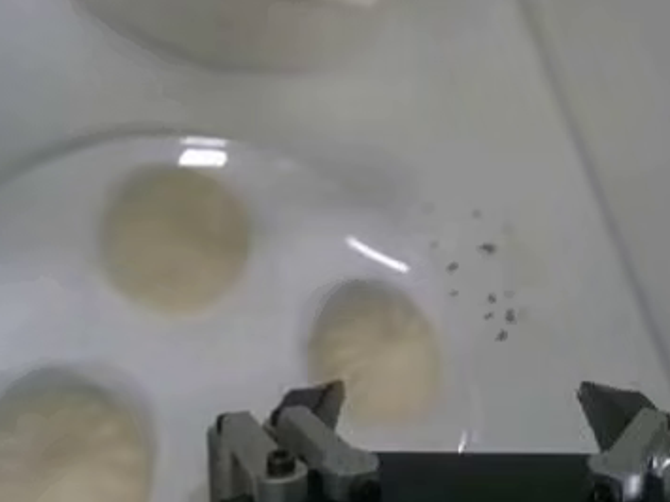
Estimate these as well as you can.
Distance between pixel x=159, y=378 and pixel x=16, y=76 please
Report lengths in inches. 7.2 inches
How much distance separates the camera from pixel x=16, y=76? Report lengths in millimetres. 365 millimetres
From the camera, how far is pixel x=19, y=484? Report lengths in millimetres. 306 millimetres
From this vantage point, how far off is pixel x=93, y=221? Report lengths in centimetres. 34.5 centimetres
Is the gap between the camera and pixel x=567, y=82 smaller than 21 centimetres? nope
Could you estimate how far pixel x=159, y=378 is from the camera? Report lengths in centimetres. 34.2 centimetres
